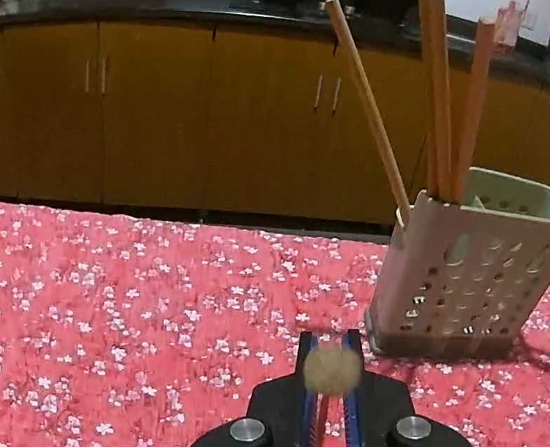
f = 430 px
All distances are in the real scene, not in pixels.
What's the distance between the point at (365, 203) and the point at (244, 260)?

Roughly 1.23 meters.

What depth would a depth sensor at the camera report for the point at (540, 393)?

Its depth is about 0.29 meters.

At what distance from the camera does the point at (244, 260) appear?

Its depth is about 0.41 meters.

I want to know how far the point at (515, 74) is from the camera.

The point at (515, 74) sits about 1.31 meters away.

